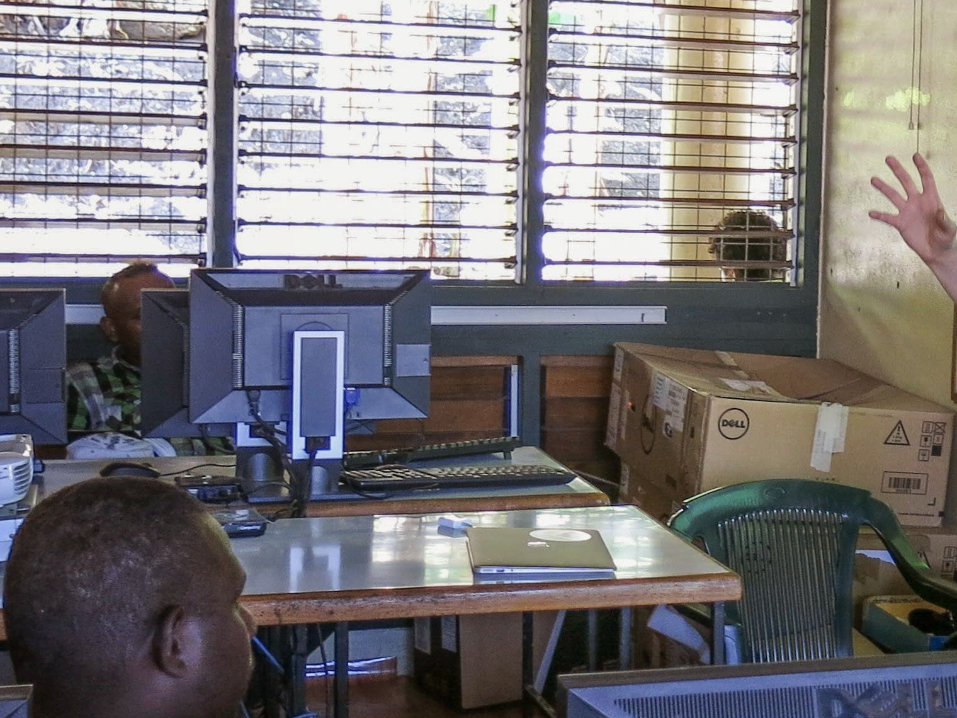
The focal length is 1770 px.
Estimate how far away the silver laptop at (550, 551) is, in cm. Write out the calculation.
Edges: (469, 553), (611, 554)
Actual size ~ 24.9 cm
Size in pixels = sqrt((611 - 469)**2 + (554 - 553)**2) = 142 px
Depth = focal length * actual size / size in pixels = 1770 * 24.9 / 142 = 310.4 cm
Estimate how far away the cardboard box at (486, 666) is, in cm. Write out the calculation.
Edges: (413, 624), (559, 617)
Actual size ~ 37.9 cm
Size in pixels = sqrt((559 - 413)**2 + (624 - 617)**2) = 146 px
Depth = focal length * actual size / size in pixels = 1770 * 37.9 / 146 = 459.5 cm
